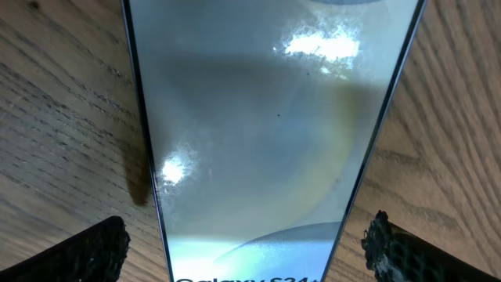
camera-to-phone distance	7.7 cm
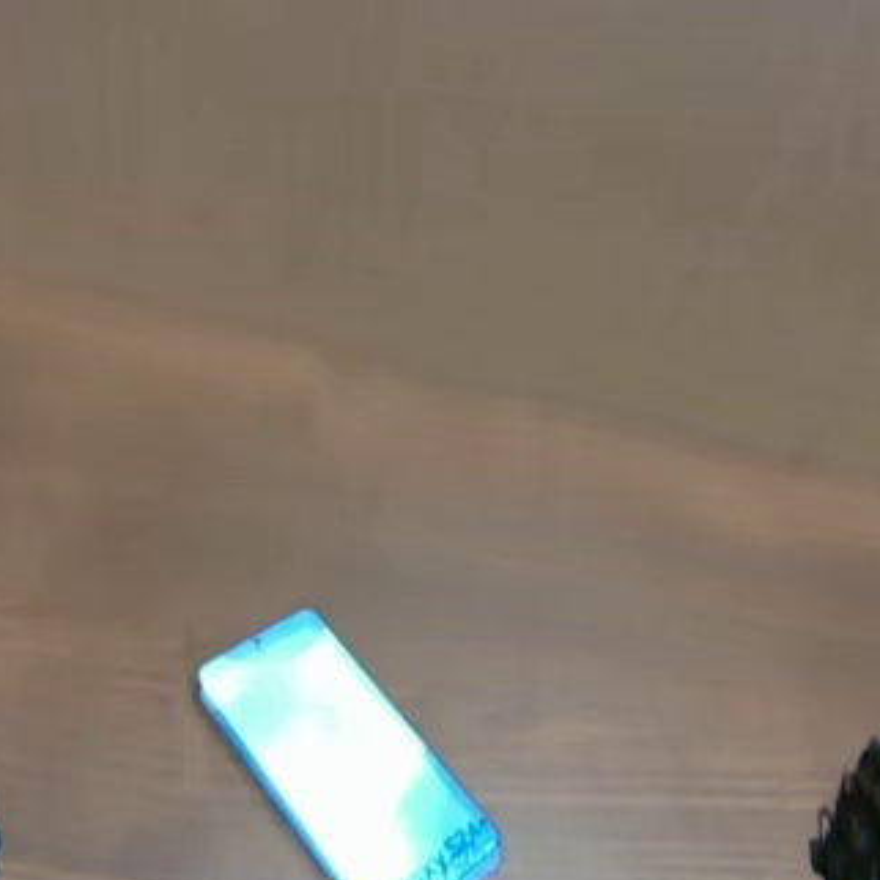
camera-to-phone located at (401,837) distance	40.8 cm
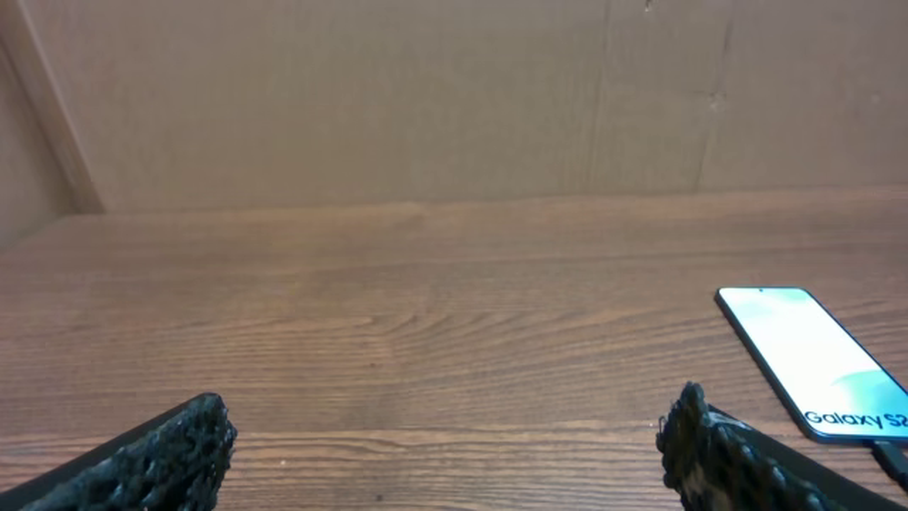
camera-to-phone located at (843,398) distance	29.5 cm
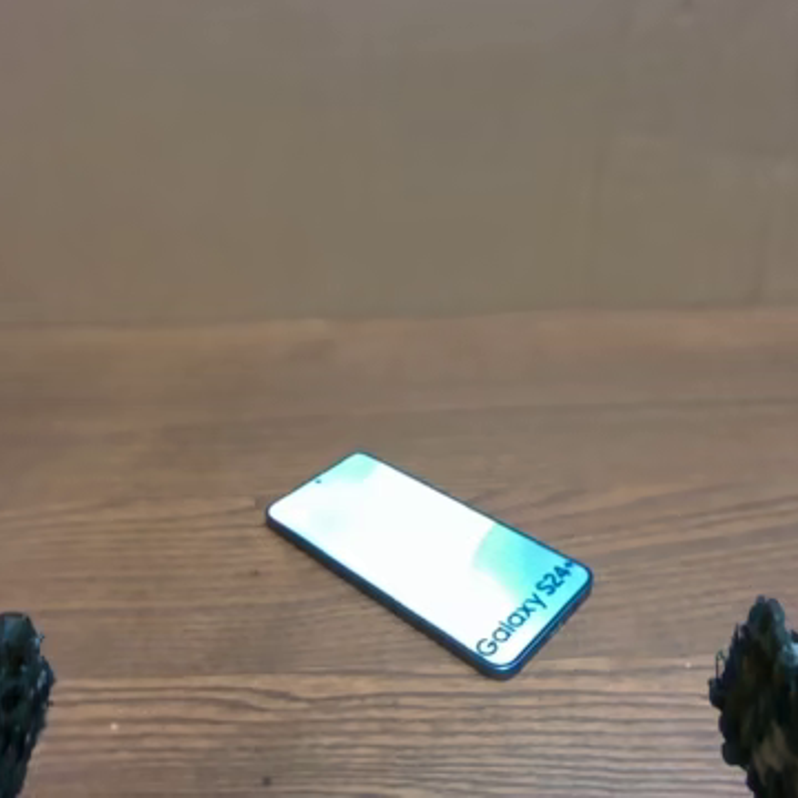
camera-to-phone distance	33.4 cm
